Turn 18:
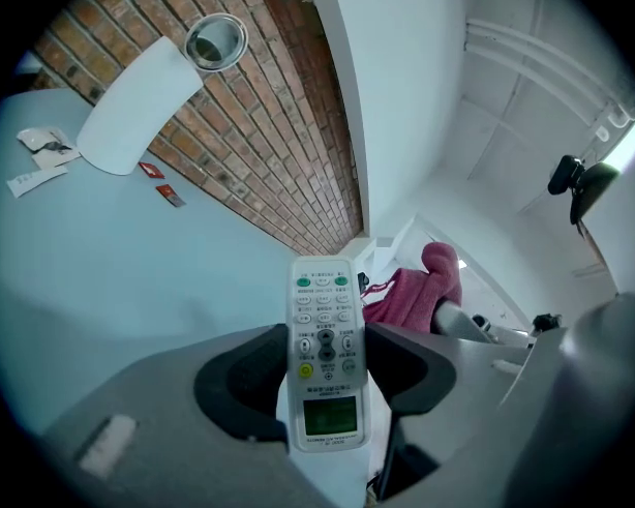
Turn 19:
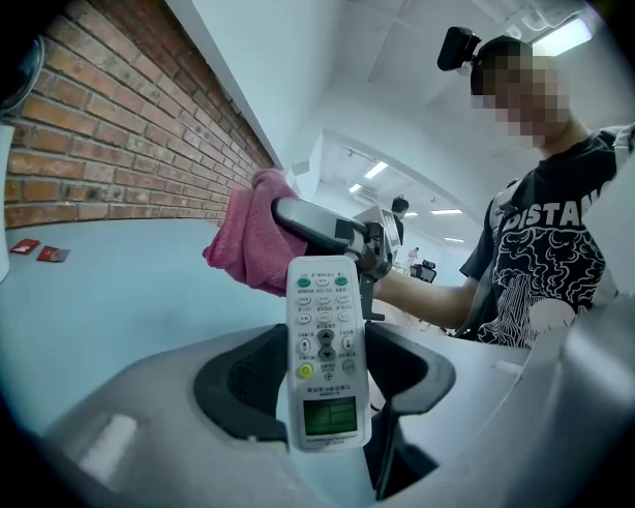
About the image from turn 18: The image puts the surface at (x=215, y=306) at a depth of 19.6 cm.
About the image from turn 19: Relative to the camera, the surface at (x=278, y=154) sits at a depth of 124.8 cm.
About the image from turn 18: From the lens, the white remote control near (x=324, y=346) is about 8.2 cm away.
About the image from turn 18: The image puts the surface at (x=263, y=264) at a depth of 46.9 cm.
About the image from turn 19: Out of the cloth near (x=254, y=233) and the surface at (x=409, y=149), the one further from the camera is the surface at (x=409, y=149).
